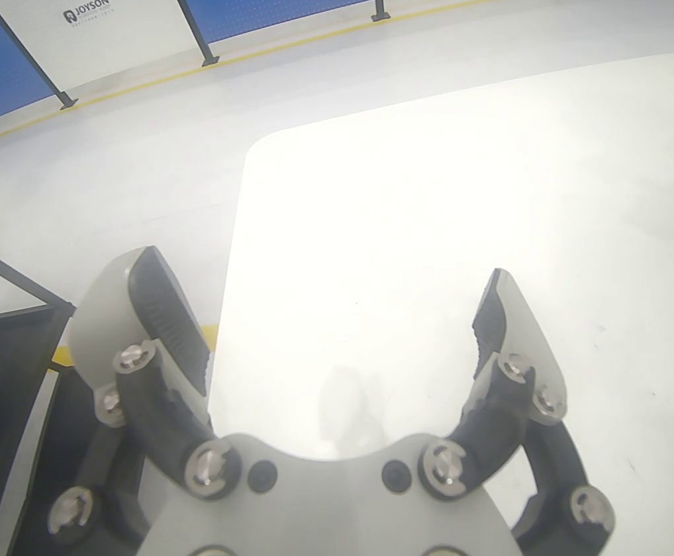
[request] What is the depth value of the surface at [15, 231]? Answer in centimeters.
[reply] 167 cm from the camera.
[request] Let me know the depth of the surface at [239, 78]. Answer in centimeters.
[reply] Close to 215 cm.
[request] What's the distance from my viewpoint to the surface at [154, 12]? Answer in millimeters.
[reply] The depth is 2126 mm.
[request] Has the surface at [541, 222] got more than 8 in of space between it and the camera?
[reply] Yes.
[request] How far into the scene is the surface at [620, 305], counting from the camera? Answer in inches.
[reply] Its depth is about 9 in.
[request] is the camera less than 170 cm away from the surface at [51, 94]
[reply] No.
